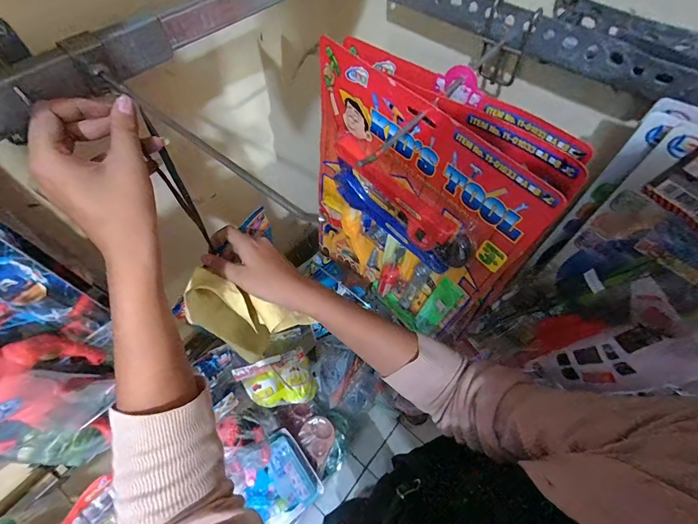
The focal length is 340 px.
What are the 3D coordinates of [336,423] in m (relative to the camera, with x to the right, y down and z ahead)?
(-0.046, 0.581, 1.232)

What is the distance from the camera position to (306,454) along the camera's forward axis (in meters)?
1.128

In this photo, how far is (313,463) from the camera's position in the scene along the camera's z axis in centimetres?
112.4

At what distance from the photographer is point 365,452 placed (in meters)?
1.241

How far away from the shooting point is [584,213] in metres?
0.343

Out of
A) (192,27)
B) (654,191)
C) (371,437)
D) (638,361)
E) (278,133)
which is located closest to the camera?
(654,191)

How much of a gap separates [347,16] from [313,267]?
470mm

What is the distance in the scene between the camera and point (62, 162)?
0.232 metres

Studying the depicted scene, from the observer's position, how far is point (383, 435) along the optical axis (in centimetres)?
126.3

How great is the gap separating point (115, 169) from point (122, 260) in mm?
66

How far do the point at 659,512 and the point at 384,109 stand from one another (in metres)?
0.327

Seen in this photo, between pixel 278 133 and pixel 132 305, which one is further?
pixel 278 133

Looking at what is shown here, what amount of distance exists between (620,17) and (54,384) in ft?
1.808

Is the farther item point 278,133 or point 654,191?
point 278,133

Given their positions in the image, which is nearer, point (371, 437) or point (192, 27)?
point (192, 27)

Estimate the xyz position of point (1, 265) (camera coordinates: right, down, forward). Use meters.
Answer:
(-0.223, 0.002, 0.219)

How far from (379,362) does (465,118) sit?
0.268m

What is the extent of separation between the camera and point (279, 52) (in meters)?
0.464

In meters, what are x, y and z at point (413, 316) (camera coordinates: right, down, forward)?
(0.097, 0.083, 0.517)

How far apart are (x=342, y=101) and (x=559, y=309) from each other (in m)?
0.321

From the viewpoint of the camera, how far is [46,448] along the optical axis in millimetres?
330

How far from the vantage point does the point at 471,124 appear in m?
0.274

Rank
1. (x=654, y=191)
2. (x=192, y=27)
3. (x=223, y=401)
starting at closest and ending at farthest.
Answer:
(x=654, y=191) < (x=192, y=27) < (x=223, y=401)
